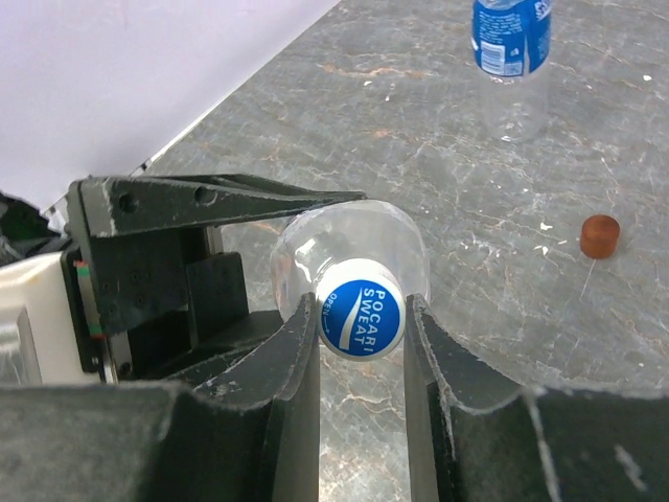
Kindly provide the distance between the spot at pixel <579, 235> and the spot at pixel <655, 261>. (Unit: centimeters) Just the number.

6.4

Kindly provide the distance between the spot at pixel <599, 260> and the spot at pixel <112, 139>. (Unit: centimeters) Just the number.

69.3

Kindly provide the distance between the spot at pixel <119, 124> and the spot at pixel <48, 83>. (Unit: centimeters) Just the number.

10.4

I'd like the distance from the camera to the spot at pixel <48, 83>. (Unit: centimeters) Just the number.

63.1

hey which is further back, the spot at pixel <88, 372> or the spot at pixel <112, 139>

spot at pixel <112, 139>

From where this photo was taken, how far away is the spot at pixel <655, 261>, in centimeters? Just the number.

35.8

What depth does the camera see the spot at pixel <599, 260> at, in centimeters? Just the number.

37.7

Let me know the depth of the spot at pixel <119, 124>. (Unit: centimeters) Just the number.

71.4

